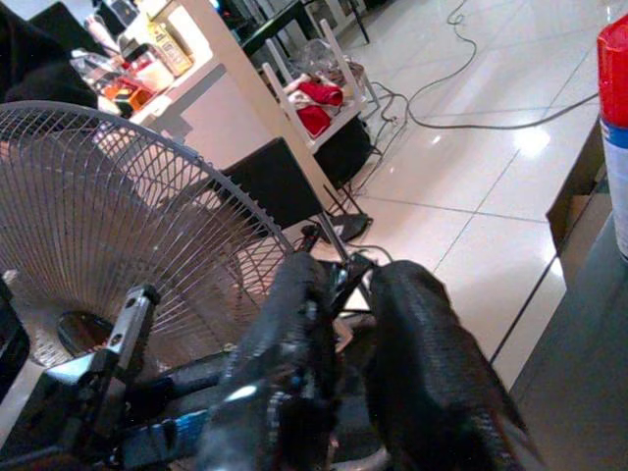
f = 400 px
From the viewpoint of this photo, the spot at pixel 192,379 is 136 millimetres away.
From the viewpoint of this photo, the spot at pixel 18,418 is 133 millimetres away.
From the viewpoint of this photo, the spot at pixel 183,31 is 1263 millimetres away.
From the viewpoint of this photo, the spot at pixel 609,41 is 223 millimetres away.
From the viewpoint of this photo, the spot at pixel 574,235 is 765 millimetres away.
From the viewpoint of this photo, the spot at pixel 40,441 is 117 millimetres away.
